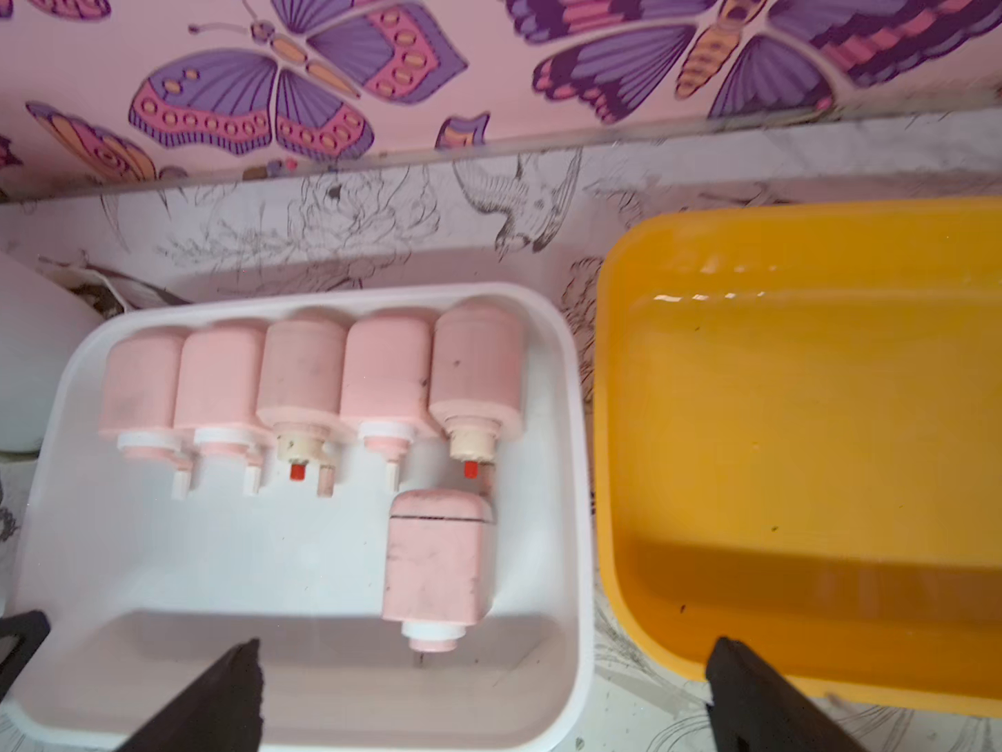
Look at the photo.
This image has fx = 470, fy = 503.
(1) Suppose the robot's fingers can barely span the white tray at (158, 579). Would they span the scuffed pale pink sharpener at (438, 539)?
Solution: yes
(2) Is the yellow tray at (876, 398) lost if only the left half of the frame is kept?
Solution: yes
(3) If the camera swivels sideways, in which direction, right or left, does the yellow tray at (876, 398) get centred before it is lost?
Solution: right
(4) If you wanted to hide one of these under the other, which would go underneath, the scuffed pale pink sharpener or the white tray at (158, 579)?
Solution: the scuffed pale pink sharpener
